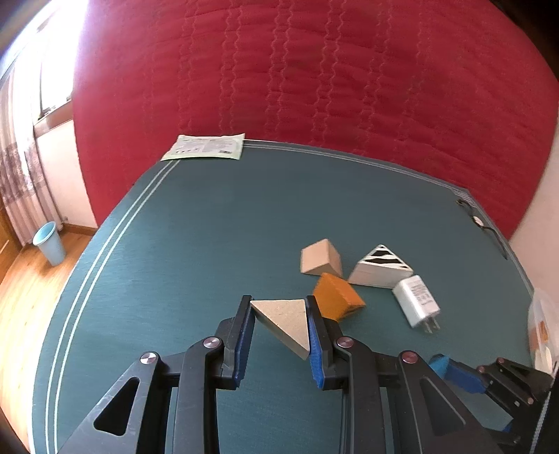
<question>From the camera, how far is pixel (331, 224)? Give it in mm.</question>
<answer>roughly 250 millimeters</answer>
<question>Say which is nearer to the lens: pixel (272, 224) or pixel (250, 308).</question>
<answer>pixel (250, 308)</answer>
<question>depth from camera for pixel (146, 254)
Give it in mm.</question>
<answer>roughly 188 millimeters</answer>
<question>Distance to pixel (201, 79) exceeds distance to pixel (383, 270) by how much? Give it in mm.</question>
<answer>roughly 158 millimeters</answer>
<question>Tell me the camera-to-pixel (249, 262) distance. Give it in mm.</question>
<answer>roughly 198 millimeters</answer>
